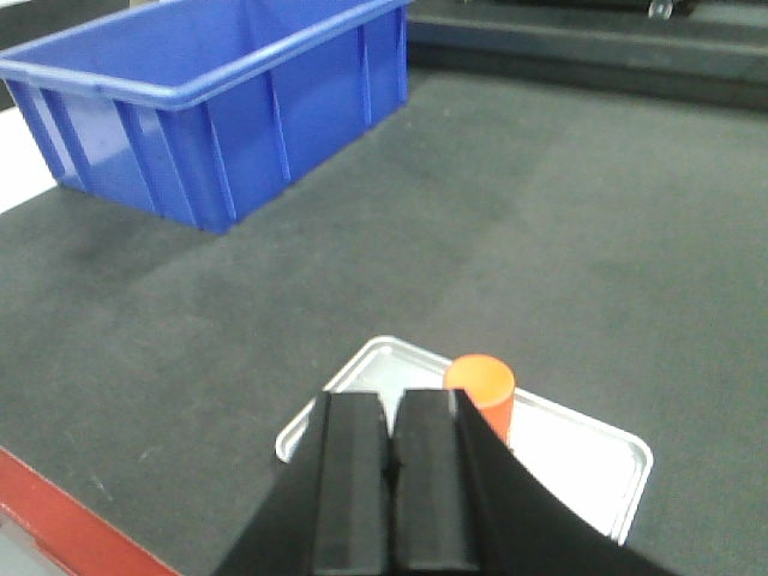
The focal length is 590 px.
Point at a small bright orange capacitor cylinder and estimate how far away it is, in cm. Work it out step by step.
Pixel: (486, 378)
Endpoints: (457, 359), (512, 409)
Size in pixels = √((512 - 457)² + (409 - 359)²) = 74 px
Real size ≈ 4.7 cm
Depth = focal length × real size / size in pixels = 590 × 4.7 / 74 = 37.5 cm
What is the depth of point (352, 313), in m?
0.561
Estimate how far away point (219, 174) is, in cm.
65.4
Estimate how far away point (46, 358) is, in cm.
54.1
